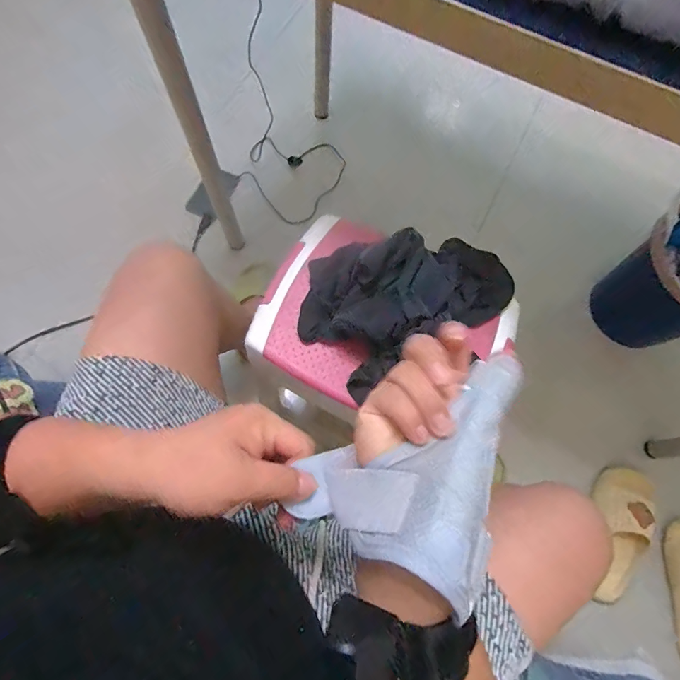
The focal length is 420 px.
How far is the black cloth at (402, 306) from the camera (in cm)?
49.6
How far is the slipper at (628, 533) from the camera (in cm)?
85.1
